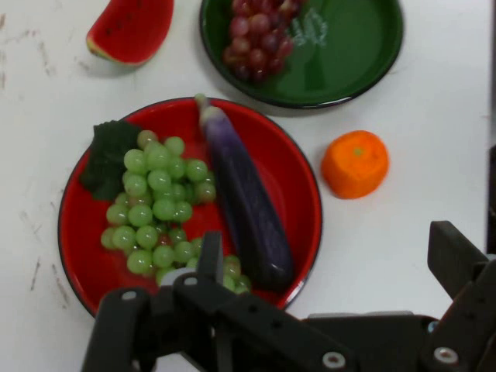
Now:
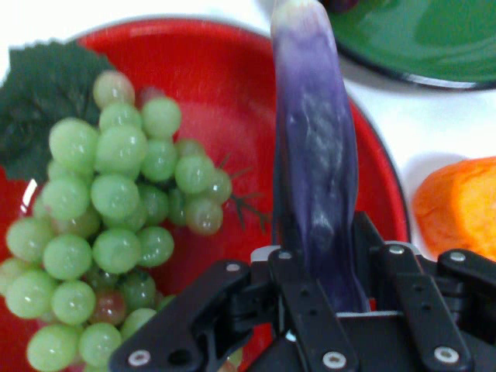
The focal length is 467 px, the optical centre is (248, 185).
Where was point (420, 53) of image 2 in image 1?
[305, 94]
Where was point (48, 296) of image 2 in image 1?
[133, 235]
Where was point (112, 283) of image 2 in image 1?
[164, 228]
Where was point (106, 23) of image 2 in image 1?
[133, 112]
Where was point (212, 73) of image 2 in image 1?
[196, 124]
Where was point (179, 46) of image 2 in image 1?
[176, 113]
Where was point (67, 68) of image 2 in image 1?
[120, 133]
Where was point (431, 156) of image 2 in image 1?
[324, 145]
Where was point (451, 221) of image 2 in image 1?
[333, 167]
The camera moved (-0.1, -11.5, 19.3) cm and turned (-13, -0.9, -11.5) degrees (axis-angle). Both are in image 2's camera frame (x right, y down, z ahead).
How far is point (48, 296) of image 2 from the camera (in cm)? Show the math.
Same point in image 1: (133, 235)
Lens distortion: small
Without the rotation = (133, 235) rotated by (13, 0.9, 11.5) degrees = (143, 106)
Shift in y = 106 - 296 = -190 px
Pixels from centre = 106 - 185 = -79 px
Depth = (focal length × move down - pixels from centre × move ahead) / shift = (467 × (-11.5) - (-79) × 19.3) / (-190) = (-5370.5 - (-1524.7)) / (-190) = -3845.8 / (-190) = 20.2 cm
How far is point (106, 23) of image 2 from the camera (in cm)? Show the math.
Same point in image 1: (133, 112)
Lens distortion: small
Without the rotation = (133, 112) rotated by (13, 0.9, 11.5) degrees = (162, -24)
Shift in x = 162 - 106 = 56 px
Pixels from centre = 162 - 248 = -86 px
Depth = (focal length × move right - pixels from centre × move ahead) / shift = (467 × (-0.1) - (-86) × 19.3) / 56 = (-46.7 - (-1659.8)) / 56 = 1613.1 / 56 = 28.8 cm
